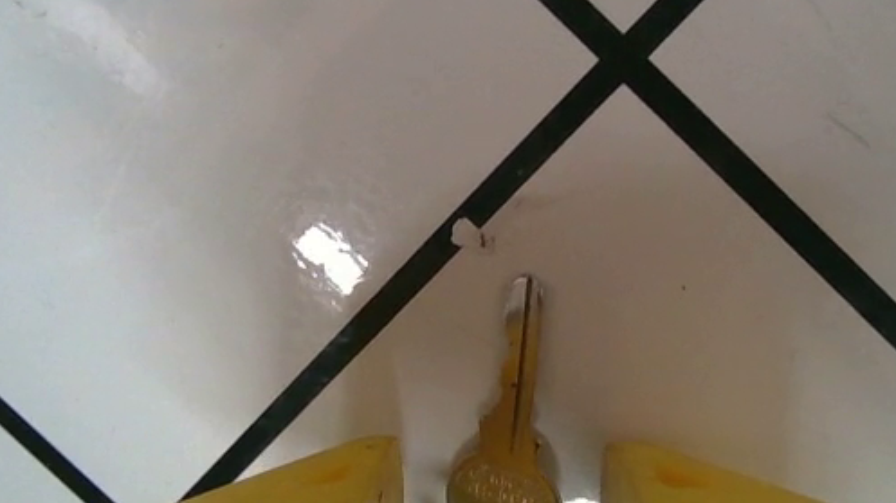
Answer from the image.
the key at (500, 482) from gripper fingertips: 0.1 centimetres
